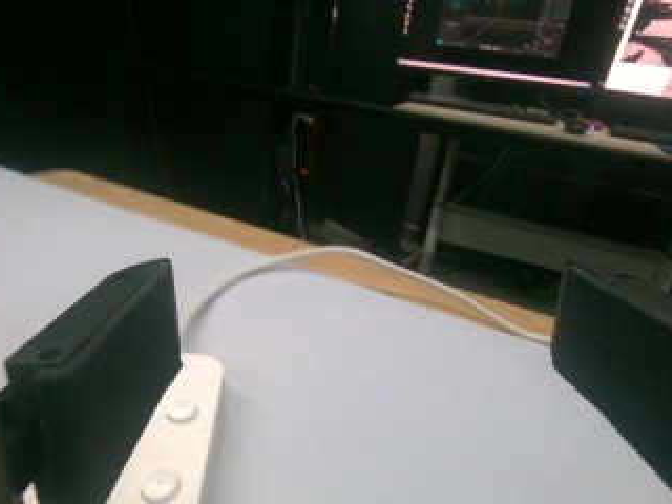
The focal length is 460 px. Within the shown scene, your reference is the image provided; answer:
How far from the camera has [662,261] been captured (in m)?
1.566

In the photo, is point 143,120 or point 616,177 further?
point 616,177

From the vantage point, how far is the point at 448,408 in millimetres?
299

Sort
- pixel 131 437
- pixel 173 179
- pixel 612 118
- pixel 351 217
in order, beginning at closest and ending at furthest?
1. pixel 131 437
2. pixel 612 118
3. pixel 173 179
4. pixel 351 217

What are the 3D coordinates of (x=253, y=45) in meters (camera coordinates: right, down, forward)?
(-0.293, -0.728, 1.588)

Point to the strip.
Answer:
[171,442]

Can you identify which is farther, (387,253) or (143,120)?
(387,253)

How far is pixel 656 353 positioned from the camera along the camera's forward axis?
74 mm

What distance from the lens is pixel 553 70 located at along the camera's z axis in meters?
1.500

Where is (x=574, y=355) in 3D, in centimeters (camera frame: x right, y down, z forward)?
(4.7, 2.1, 9.2)

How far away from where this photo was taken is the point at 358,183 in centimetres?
218.2

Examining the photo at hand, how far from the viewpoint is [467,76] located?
159.5 centimetres

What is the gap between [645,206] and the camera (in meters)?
1.809

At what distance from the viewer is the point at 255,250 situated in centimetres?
49.0

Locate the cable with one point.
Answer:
[345, 250]

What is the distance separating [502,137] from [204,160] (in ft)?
3.659

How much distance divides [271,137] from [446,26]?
0.757 m

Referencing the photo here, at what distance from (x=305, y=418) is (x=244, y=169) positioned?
1543 mm

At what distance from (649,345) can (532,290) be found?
2116mm
